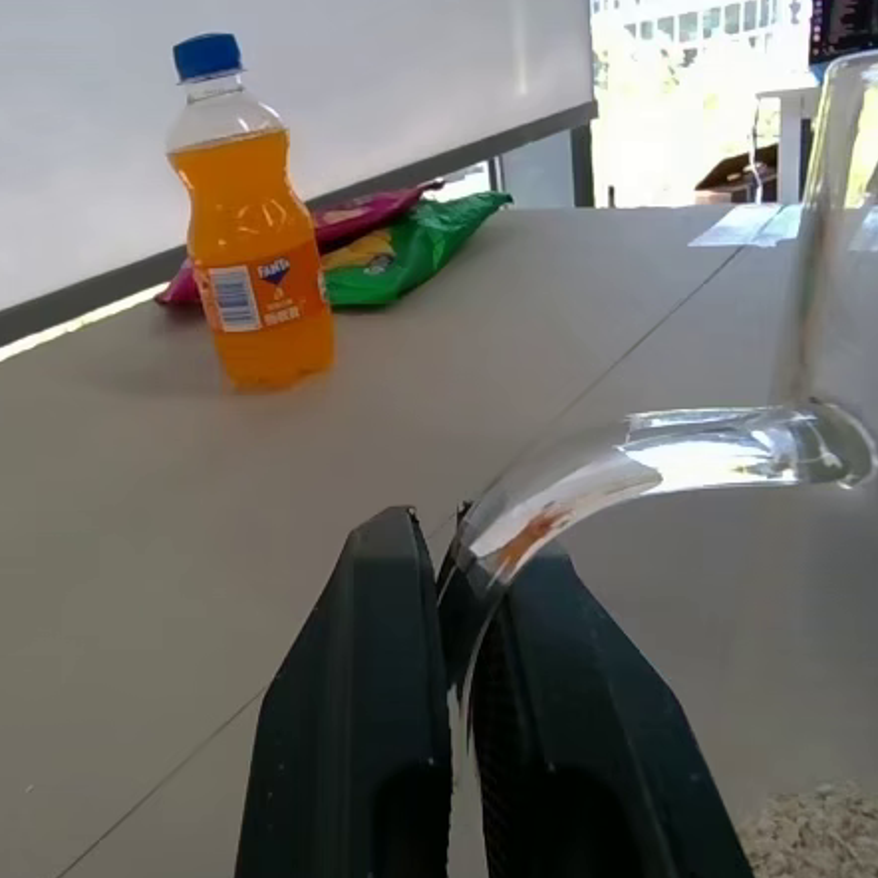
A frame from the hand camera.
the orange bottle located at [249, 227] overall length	6.6 in.
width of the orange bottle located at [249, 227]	2.2 in.
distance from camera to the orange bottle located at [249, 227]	14.7 in.
